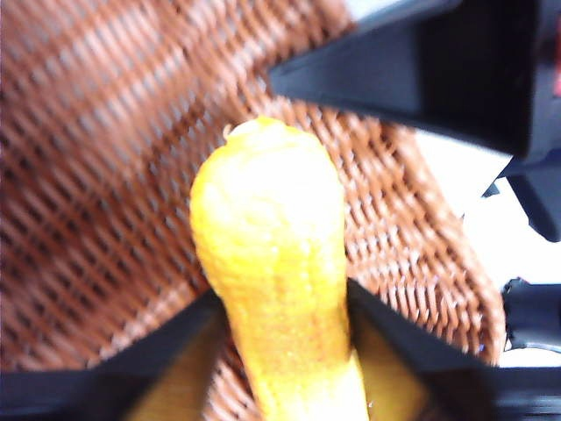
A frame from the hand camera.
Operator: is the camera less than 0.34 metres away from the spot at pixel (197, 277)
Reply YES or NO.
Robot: YES.
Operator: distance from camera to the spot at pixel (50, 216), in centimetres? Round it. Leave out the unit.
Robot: 15
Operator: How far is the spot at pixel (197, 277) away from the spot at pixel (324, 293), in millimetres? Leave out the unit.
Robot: 69
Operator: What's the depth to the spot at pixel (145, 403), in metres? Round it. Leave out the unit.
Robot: 0.09
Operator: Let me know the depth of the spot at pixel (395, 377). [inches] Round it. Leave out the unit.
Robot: 4
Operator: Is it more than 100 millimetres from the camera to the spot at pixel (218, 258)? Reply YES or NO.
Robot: YES.
